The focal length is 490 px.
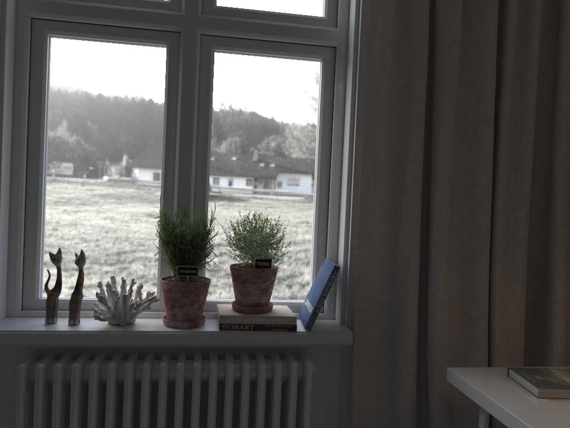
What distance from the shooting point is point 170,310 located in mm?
1494

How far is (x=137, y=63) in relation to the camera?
5.29 ft

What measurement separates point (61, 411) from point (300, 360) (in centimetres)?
69

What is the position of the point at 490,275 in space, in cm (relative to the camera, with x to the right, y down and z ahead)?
(64, 20, 155)

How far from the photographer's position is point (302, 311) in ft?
5.40

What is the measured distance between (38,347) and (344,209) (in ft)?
3.34

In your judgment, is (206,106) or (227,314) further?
(206,106)

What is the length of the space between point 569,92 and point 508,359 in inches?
33.7

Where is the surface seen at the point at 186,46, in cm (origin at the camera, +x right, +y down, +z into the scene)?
(-32, -53, 158)

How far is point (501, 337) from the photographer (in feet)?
5.02

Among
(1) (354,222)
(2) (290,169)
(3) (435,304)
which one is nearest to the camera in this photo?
(3) (435,304)

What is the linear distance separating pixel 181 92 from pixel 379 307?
93 centimetres

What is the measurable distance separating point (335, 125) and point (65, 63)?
2.94 feet

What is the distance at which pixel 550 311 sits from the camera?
1533 mm

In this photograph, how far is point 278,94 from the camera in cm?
169

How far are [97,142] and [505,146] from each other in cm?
130

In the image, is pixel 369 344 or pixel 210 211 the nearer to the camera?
pixel 369 344

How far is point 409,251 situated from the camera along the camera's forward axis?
4.91 ft

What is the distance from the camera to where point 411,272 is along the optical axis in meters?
1.49

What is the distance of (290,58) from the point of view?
169 cm

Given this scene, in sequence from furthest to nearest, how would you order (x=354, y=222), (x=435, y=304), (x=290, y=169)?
(x=290, y=169) > (x=354, y=222) > (x=435, y=304)

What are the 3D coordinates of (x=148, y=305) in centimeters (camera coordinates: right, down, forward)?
(-42, 28, 151)

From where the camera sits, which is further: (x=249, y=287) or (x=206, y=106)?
(x=206, y=106)
